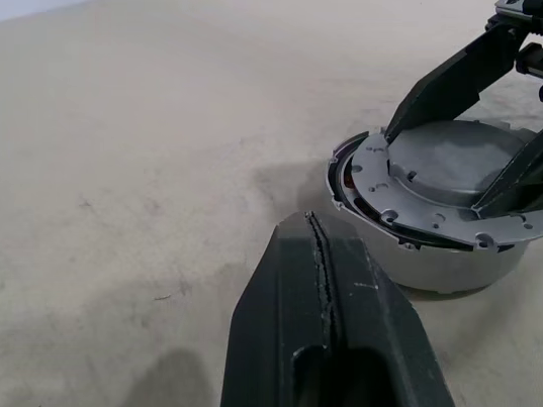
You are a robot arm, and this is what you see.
The distance between the lens and the motor housing at (x=446, y=260) is 14 cm.
Comparing point (x=153, y=137) and point (x=476, y=66), the smaller distance from the camera belongs to point (x=476, y=66).
Point (x=404, y=104) sits 19 cm from the camera.
Of point (x=66, y=257) and point (x=392, y=225), the one farther from the camera is point (x=66, y=257).
Seen from the camera, of point (x=364, y=120) and point (x=109, y=257) the further one is point (x=364, y=120).
The real-world distance between point (x=153, y=137) and the motor housing at (x=446, y=260) is approximately 19 cm.
